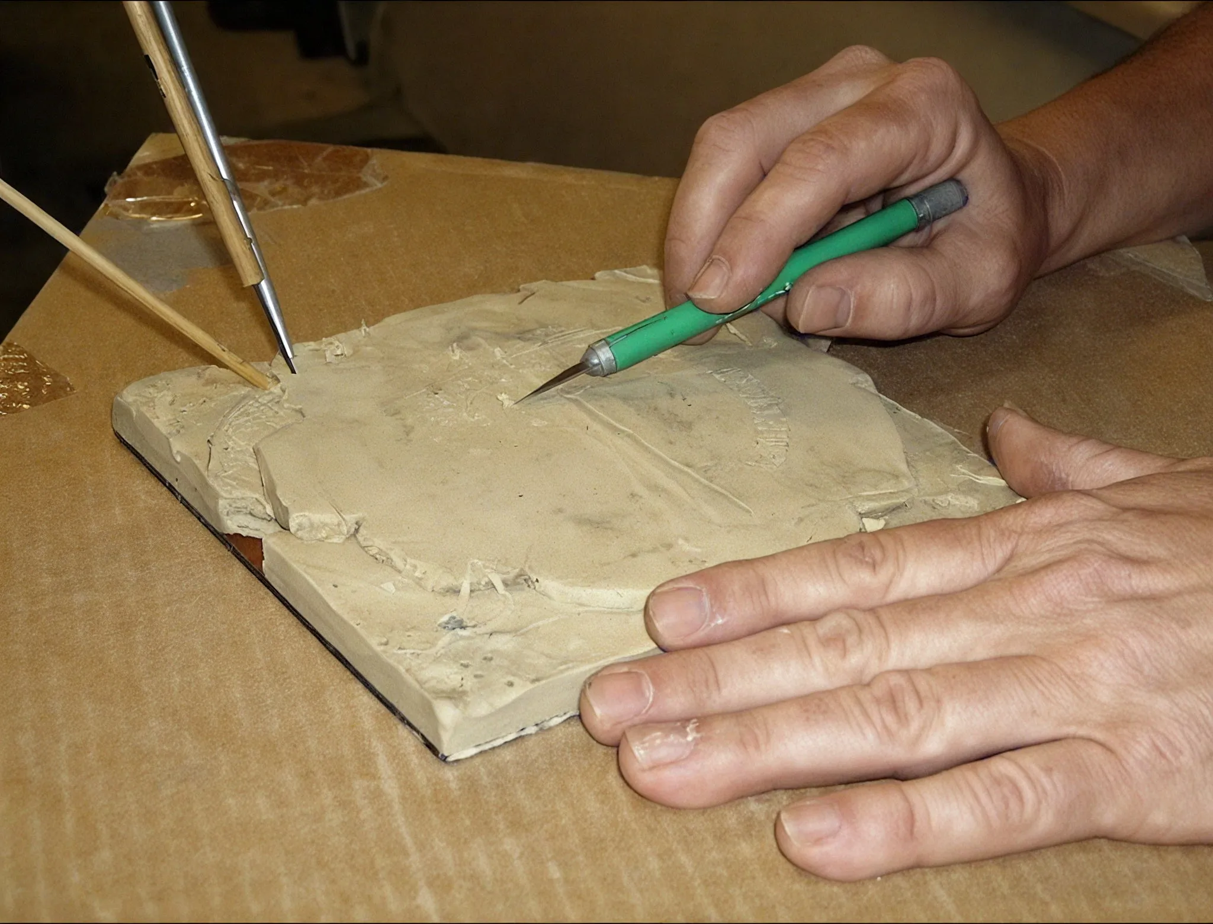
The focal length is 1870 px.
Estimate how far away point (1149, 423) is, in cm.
49.9
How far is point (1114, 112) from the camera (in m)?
0.571
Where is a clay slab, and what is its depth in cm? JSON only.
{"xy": [532, 486], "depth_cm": 44.1}
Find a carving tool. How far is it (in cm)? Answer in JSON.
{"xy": [791, 270], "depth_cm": 49.0}
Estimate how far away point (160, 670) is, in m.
0.417
